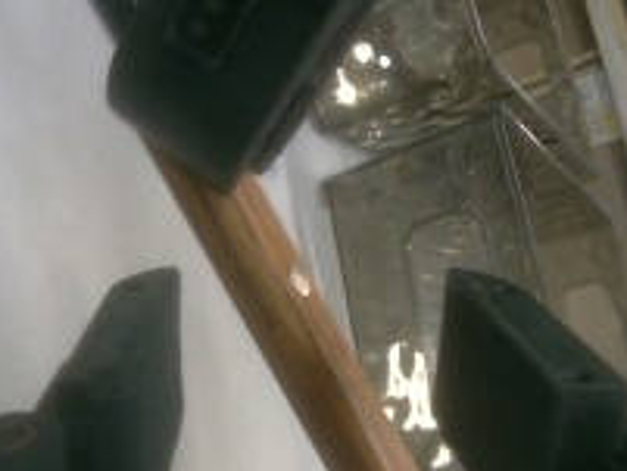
(1) Depth check: is point (88, 369) in front of point (600, 92) from the camera's point of view? Answer yes or no.
Solution: yes
(2) I need to know: is point (14, 163) nearer the camera than point (379, 322) is? Answer yes or no.
Solution: yes
(3) How much distance separates the camera from point (163, 82)?
Solution: The range from the camera to point (163, 82) is 9.2 cm.
(4) If I'm looking through this camera, how far away is point (232, 20)?
Solution: Point (232, 20) has a depth from the camera of 8.7 cm.
(5) How far is point (201, 350) from where the picture was taken?
Solution: Point (201, 350) appears at a camera distance of 19.3 cm.
